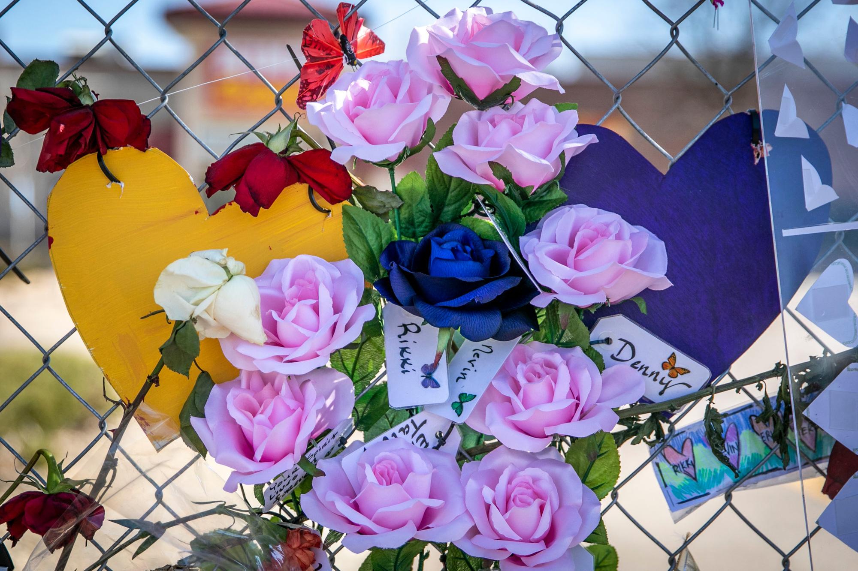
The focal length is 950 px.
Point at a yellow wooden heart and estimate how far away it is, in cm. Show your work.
Pixel: (148, 241)
Edge pixels: (71, 314), (305, 185)
Span in the image = sqrt((305 - 71)^2 + (314 - 185)^2) = 267 px
Real span: about 16.3 cm
Distance from the camera = focal length * real span / span in the image = 950 * 16.3 / 267 = 58.0 cm
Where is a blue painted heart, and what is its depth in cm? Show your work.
Pixel: (709, 229)
Edge pixels: (601, 127), (766, 325)
Span in the image = sqrt((766 - 601)^2 + (325 - 127)^2) = 258 px
Real span: about 16.3 cm
Distance from the camera = focal length * real span / span in the image = 950 * 16.3 / 258 = 60.0 cm
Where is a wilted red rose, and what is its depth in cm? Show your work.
Pixel: (276, 175)
Edge pixels: (206, 175), (348, 176)
Span in the image = sqrt((348 - 206)^2 + (176 - 175)^2) = 142 px
Real span: about 8.5 cm
Distance from the camera = focal length * real span / span in the image = 950 * 8.5 / 142 = 56.9 cm
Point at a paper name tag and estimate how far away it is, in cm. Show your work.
Pixel: (413, 433)
Edge pixels: (344, 454), (454, 426)
Span in the image = sqrt((454 - 344)^2 + (454 - 426)^2) = 114 px
Real span: about 6.5 cm
Distance from the camera = focal length * real span / span in the image = 950 * 6.5 / 114 = 54.2 cm
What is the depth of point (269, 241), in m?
0.581
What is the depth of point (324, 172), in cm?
56.5
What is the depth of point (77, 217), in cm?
58.3
